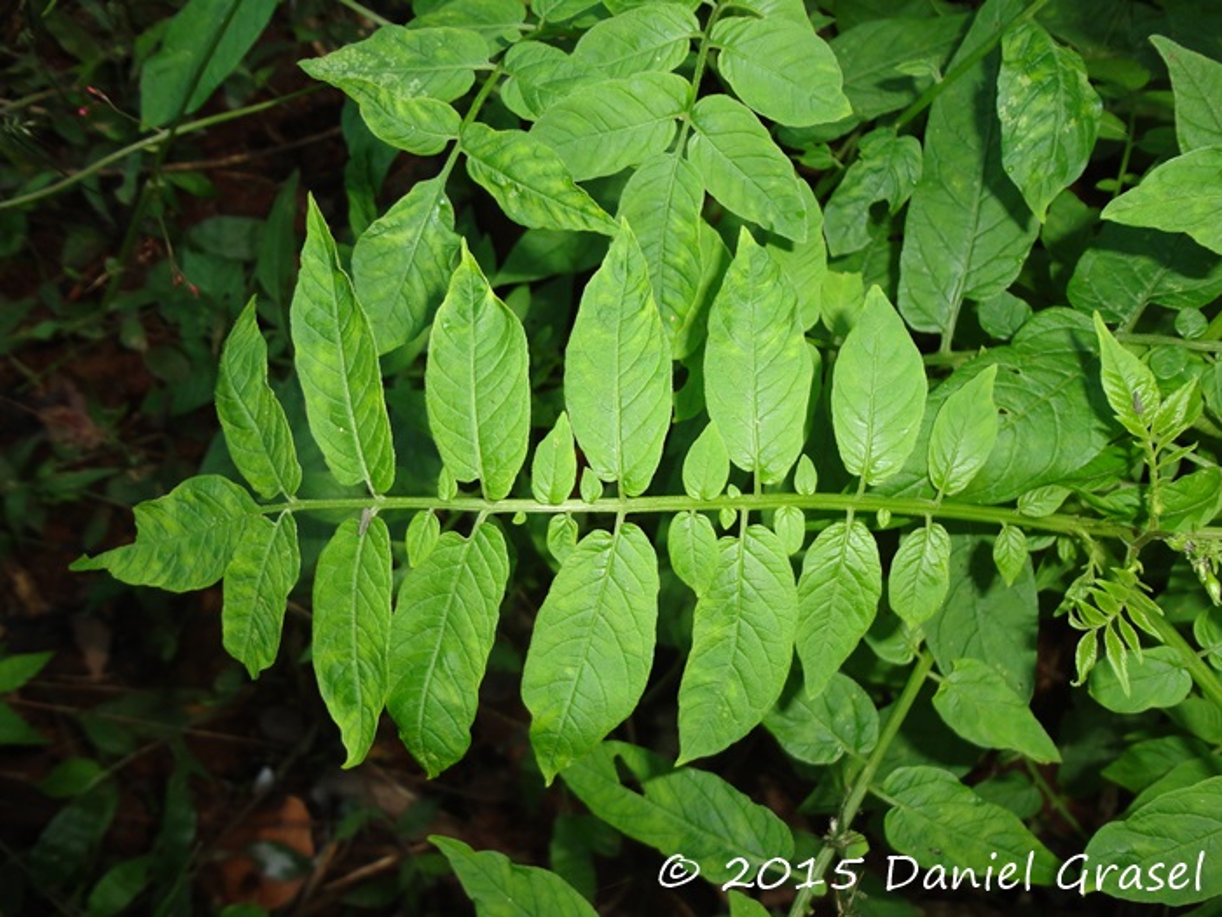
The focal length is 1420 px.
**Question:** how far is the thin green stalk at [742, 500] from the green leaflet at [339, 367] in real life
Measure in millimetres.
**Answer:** 88 mm

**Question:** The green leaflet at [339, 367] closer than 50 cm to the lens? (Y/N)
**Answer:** Y

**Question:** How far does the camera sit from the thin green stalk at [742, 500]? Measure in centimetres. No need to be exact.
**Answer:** 30 cm

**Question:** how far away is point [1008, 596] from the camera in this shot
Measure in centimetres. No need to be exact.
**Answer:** 37 cm

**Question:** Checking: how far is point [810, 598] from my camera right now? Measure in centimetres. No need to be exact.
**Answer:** 31 cm

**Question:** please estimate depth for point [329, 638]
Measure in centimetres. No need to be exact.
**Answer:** 29 cm

